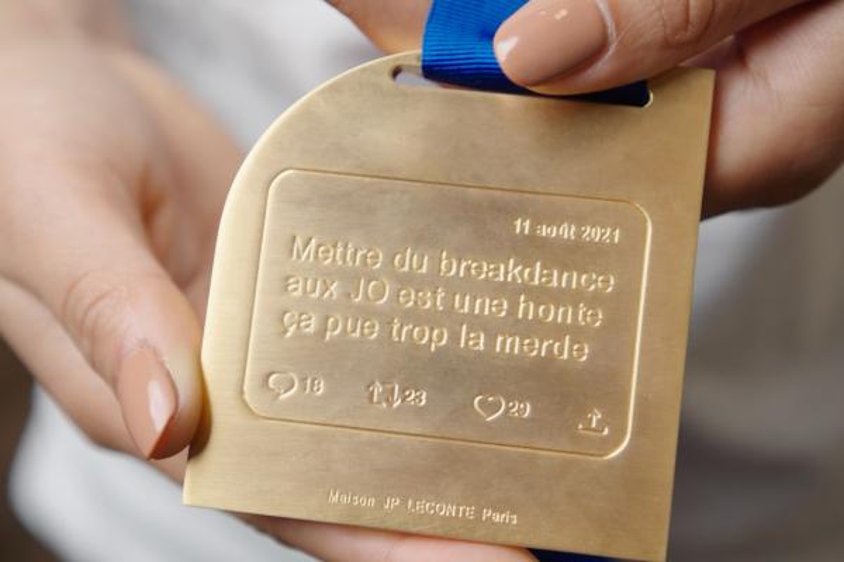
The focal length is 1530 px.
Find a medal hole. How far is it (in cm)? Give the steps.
Pixel: (424, 83)
Opposite edges: (393, 75), (651, 103)
Span in the image = sqrt((651 - 393)**2 + (103 - 75)**2) = 260 px
Actual span ~ 3.6 cm
Distance = focal length * actual span / span in the image = 1530 * 3.6 / 260 = 21.2 cm
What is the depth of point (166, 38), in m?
0.244
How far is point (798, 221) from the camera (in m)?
0.224
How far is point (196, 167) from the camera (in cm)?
23.1
